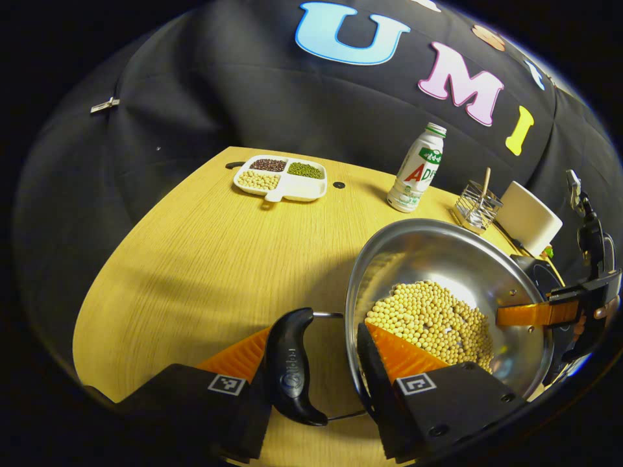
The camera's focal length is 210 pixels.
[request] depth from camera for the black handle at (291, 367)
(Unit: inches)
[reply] Roughly 3.2in
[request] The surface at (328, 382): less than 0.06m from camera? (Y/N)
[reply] N
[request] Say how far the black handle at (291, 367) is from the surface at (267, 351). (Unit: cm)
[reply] Roughly 1.8cm
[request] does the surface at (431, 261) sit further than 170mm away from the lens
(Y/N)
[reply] Y
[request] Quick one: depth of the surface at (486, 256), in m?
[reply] Roughly 0.202m
